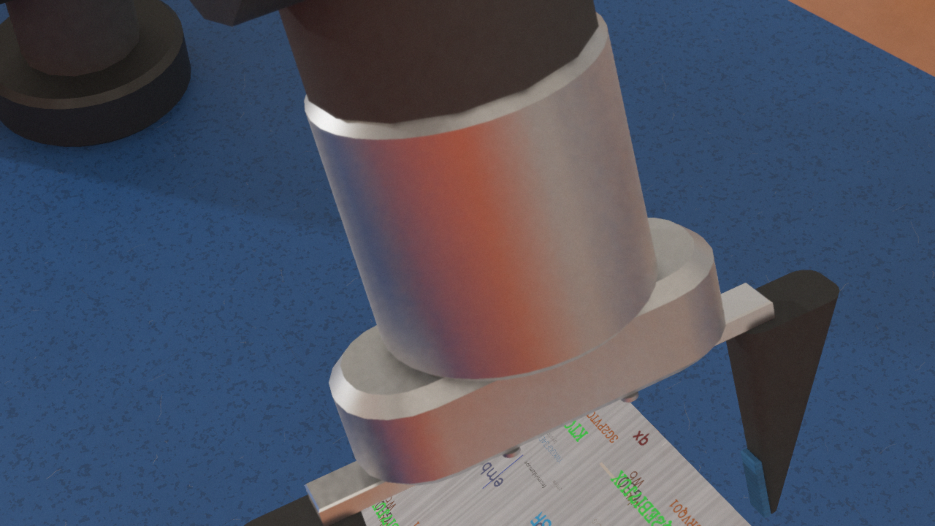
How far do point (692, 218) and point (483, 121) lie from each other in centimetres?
48.0

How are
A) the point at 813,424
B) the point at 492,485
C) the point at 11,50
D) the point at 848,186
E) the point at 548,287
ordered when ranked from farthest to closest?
the point at 11,50 → the point at 848,186 → the point at 813,424 → the point at 492,485 → the point at 548,287

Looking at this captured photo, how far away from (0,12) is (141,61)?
0.16 meters

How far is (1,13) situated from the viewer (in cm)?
92.4

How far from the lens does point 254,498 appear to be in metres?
0.65

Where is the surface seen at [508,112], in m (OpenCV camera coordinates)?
(0.009, -0.031, 0.302)

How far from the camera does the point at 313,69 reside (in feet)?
1.02

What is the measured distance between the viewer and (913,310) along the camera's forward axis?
2.344 feet

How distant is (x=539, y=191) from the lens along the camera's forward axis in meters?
0.31

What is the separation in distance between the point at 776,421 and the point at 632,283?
3.64 inches

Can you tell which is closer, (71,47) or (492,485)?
(492,485)

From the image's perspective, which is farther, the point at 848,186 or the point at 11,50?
the point at 11,50

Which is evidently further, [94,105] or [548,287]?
[94,105]

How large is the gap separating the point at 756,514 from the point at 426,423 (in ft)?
1.08

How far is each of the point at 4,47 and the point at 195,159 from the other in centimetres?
13.6

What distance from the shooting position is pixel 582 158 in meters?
0.32

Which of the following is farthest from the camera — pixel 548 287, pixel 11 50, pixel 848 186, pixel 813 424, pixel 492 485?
pixel 11 50

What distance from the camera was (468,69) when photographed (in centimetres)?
29.7

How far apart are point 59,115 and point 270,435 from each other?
0.818 ft

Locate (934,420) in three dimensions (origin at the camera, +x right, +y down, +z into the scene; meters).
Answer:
(0.215, 0.073, 0.666)

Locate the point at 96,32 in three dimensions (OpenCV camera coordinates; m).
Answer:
(-0.206, -0.128, 0.803)

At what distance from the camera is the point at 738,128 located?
2.678 ft

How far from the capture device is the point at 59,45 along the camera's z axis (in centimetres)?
80.3
